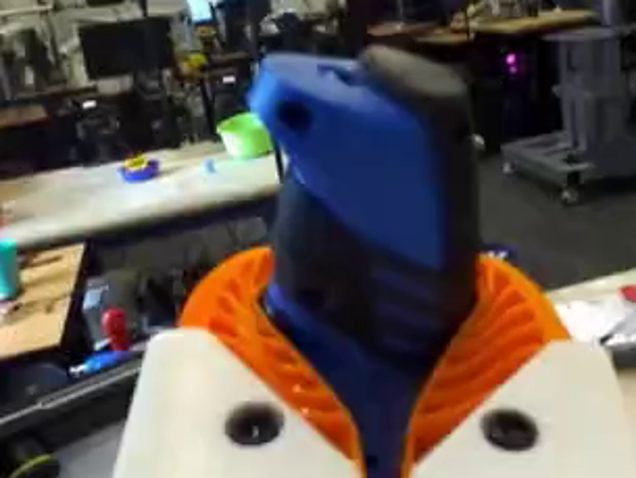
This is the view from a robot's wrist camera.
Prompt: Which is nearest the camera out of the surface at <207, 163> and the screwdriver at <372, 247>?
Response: The screwdriver at <372, 247>

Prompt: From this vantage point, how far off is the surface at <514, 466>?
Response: 0.11 meters

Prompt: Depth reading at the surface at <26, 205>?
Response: 2.43 meters

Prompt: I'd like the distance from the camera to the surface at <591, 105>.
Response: 3.97 meters

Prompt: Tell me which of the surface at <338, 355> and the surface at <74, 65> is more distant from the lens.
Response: The surface at <74, 65>

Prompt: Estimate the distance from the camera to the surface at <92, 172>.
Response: 2.77 meters

